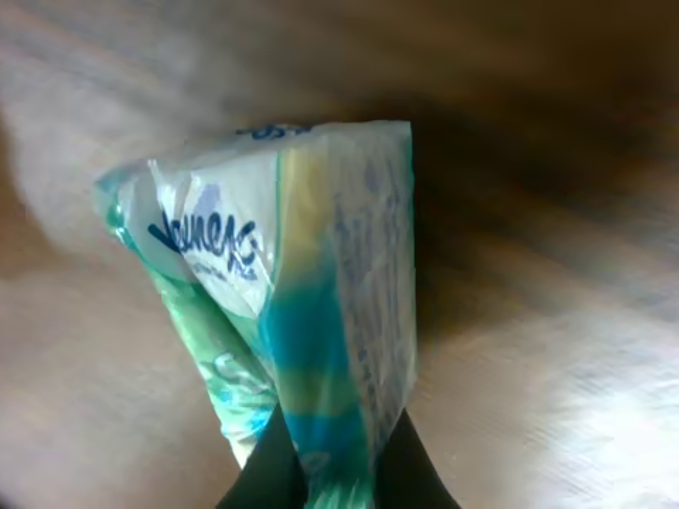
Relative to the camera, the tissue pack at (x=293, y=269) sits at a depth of 57 millimetres.
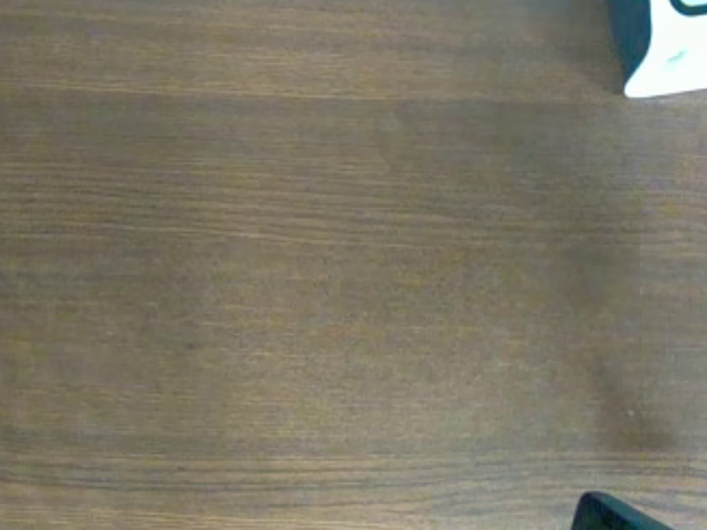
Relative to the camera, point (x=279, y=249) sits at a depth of 469 millimetres.
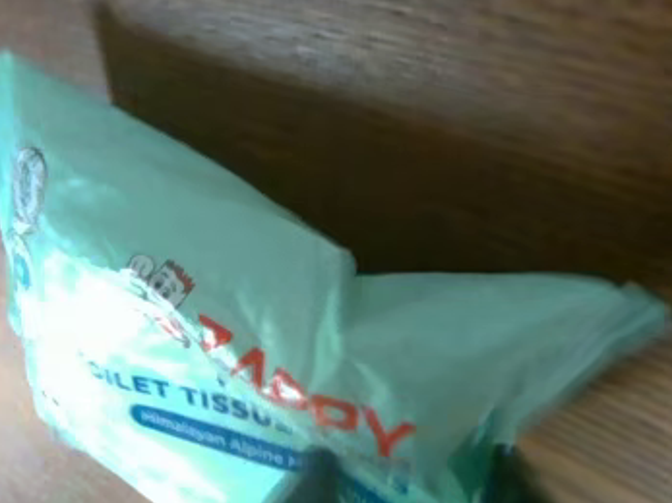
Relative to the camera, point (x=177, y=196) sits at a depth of 102 millimetres.
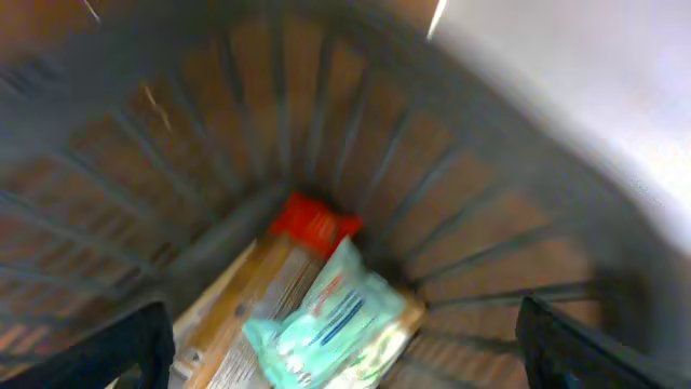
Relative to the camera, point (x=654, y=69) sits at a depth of 374 millimetres.
